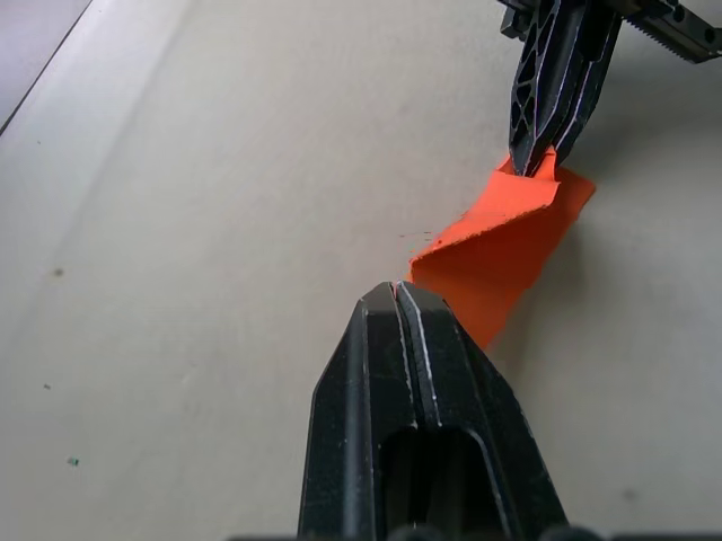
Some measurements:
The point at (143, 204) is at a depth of 0.195 meters.
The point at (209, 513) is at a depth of 0.138 meters.
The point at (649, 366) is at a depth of 0.155 meters.
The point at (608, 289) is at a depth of 0.168 meters.
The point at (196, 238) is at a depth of 0.186 meters.
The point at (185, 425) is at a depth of 0.152 meters.
